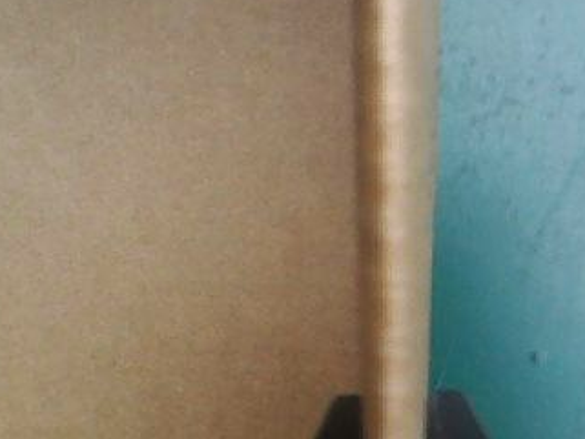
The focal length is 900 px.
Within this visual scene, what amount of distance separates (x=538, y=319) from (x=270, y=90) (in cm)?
18.6

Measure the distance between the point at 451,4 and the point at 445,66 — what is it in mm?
25

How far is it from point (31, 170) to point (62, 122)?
1.1 centimetres

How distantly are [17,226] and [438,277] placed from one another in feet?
0.604

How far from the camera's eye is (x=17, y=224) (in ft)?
0.615

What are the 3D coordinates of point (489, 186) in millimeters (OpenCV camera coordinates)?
(74, -12, 335)

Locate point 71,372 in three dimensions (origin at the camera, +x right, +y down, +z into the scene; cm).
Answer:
(-4.4, 3.1, 18.9)

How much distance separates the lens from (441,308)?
33.2 cm

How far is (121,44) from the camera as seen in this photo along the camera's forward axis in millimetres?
180

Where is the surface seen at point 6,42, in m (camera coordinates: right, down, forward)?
(-0.055, -0.035, 0.184)

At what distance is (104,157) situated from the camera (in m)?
0.182

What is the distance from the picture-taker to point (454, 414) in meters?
0.110

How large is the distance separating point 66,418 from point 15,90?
0.219 ft

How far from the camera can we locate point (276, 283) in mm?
178

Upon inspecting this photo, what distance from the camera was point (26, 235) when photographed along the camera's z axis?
0.614 ft

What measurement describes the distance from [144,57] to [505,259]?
190 mm

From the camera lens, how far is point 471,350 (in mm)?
327

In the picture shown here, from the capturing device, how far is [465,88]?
0.343m
